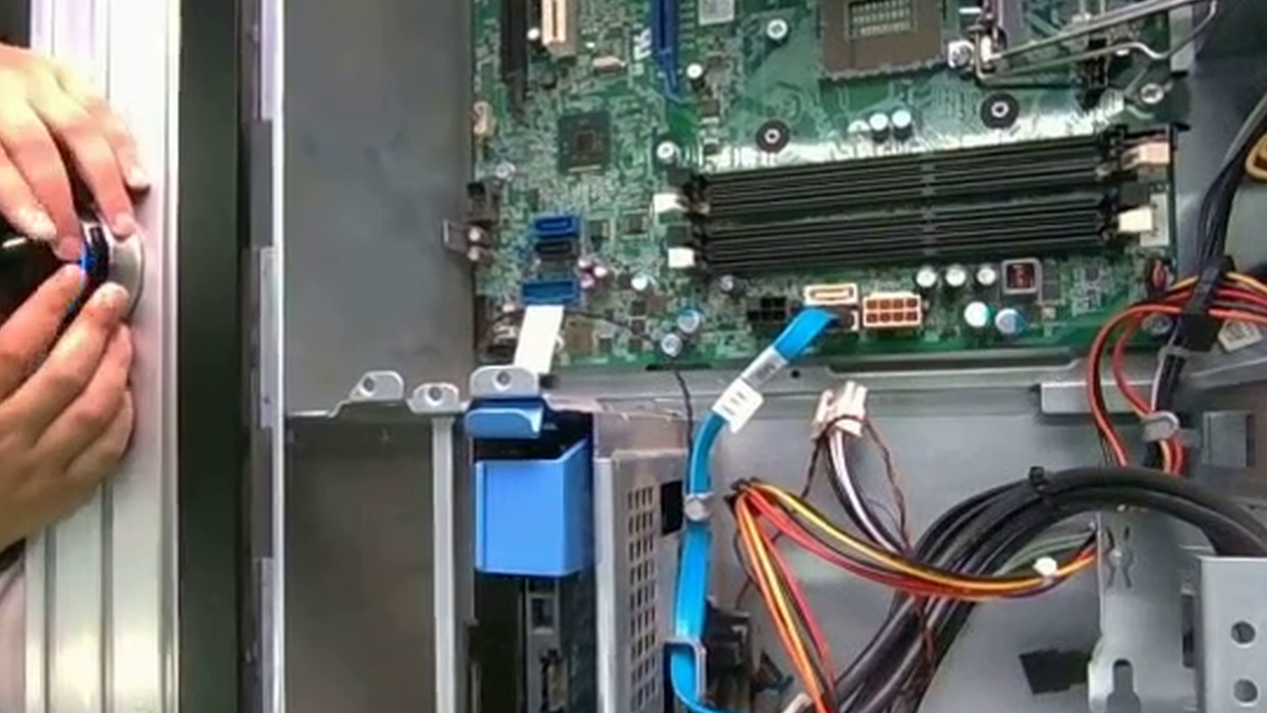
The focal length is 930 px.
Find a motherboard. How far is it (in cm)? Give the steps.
Pixel: (848, 73)
Opposite edges: (477, 98), (1176, 98)
Size in the image = 1176 - 477 = 699 px
Physical size ≈ 24.5 cm
Depth = focal length * physical size / size in the image = 930 * 24.5 / 699 = 32.6 cm
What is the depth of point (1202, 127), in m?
0.293
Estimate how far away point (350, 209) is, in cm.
30.2
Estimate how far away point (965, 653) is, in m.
0.320
